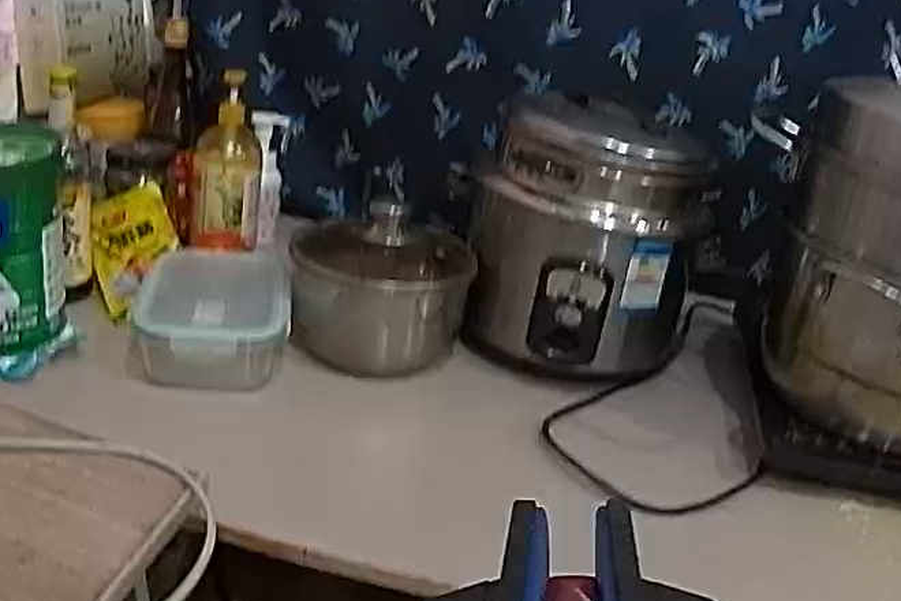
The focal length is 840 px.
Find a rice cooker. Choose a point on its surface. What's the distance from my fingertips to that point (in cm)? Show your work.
Where the fingertips would meet: at (570, 522), depth ≈ 13.1 cm
Rice cooker: at (594, 204), depth ≈ 78.6 cm
Forward = object depth - fingertip depth = 78.6 - 13.1 = 65.5 cm
Right of the fingertips ≈ 2.2 cm
Down from the fingertips ≈ -12.8 cm
Distance = √(forward² + right² + down²) = √(65.5² + 2.2² + (-12.8)²) = 66.8 cm
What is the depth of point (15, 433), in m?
0.54
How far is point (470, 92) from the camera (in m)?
1.05
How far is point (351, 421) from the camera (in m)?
0.72
